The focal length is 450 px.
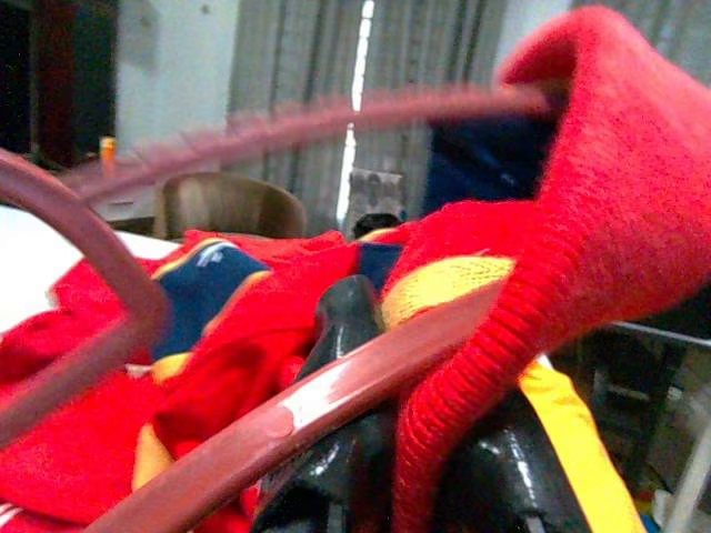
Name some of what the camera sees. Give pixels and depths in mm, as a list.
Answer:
- red knit (554, 234): 54 mm

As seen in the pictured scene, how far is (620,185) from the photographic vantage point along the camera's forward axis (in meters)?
0.06

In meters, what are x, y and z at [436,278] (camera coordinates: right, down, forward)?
(0.014, 0.003, 0.076)

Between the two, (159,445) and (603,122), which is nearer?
(603,122)

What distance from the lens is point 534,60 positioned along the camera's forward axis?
0.10 meters

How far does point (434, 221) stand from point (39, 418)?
102mm

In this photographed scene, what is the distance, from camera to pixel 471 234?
0.289 ft

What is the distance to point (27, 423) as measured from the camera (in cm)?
10.3

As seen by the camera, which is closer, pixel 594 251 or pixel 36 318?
pixel 594 251

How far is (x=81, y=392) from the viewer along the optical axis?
0.10 m

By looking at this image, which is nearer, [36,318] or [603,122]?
[603,122]

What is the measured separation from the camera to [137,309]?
0.348ft

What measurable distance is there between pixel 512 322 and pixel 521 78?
0.250 ft

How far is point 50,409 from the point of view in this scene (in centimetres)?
10.4

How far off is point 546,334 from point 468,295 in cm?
1.2

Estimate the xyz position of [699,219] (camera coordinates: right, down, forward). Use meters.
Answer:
(0.054, -0.006, 0.069)

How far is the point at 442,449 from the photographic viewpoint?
0.180ft
